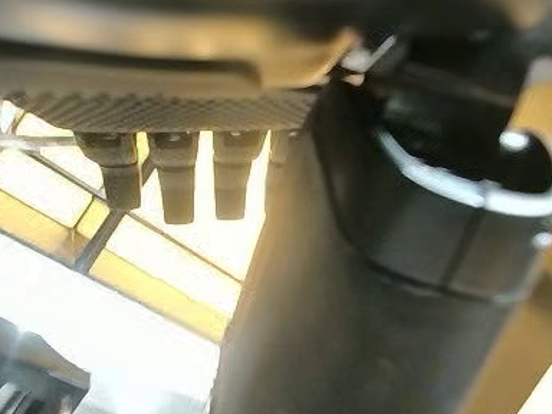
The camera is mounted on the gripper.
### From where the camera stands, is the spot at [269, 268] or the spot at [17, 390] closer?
the spot at [269, 268]

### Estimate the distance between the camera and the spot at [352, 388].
6.1 centimetres

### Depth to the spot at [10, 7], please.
4.5 centimetres

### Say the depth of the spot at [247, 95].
6.4 centimetres

